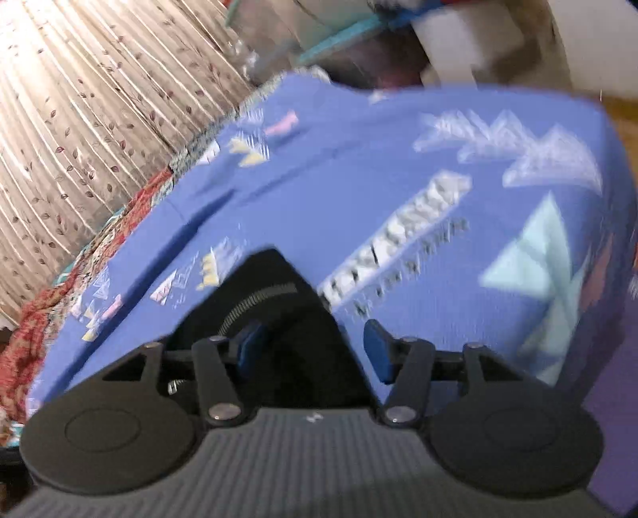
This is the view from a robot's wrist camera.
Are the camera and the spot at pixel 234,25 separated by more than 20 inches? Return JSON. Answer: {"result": true}
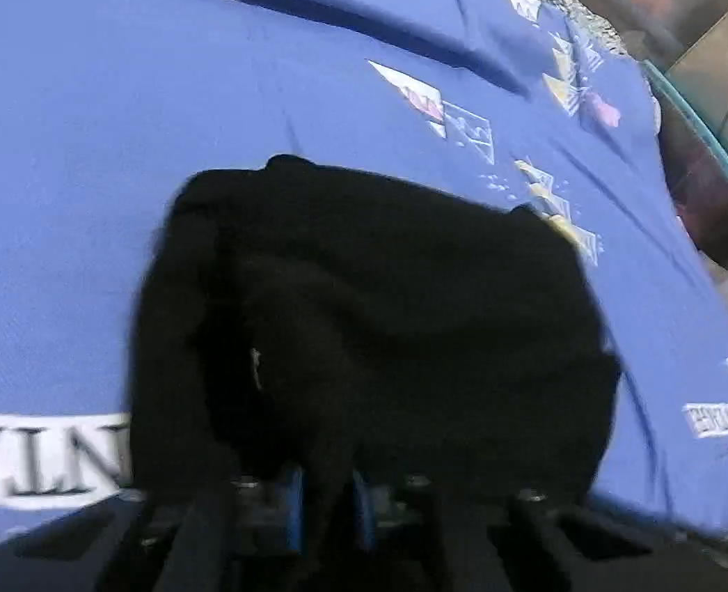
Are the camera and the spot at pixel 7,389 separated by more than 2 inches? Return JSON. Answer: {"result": true}
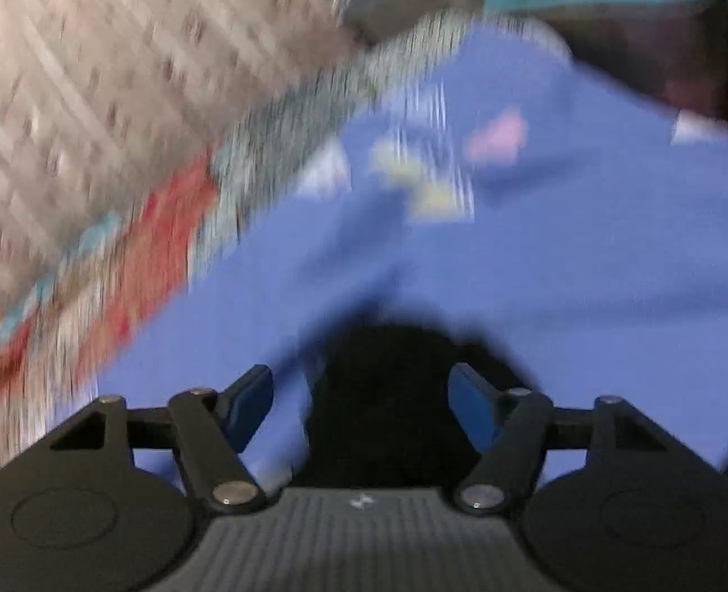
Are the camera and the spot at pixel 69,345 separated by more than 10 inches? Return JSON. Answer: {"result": true}
